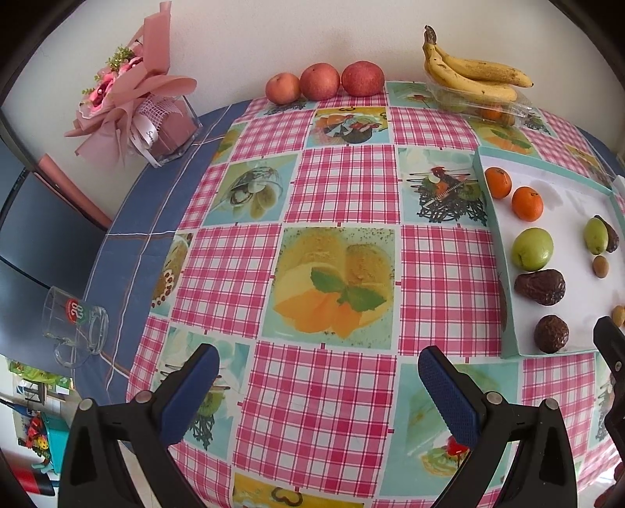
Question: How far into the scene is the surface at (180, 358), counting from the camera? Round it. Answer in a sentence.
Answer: The depth is 22 cm.

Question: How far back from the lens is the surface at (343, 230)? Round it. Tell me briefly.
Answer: About 23 cm.

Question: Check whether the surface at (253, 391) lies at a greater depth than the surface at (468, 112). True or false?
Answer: False.

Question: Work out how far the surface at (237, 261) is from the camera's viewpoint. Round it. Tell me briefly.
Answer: Estimated at 25 cm.

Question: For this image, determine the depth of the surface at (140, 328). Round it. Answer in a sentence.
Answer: The camera is 25 cm from the surface at (140, 328).

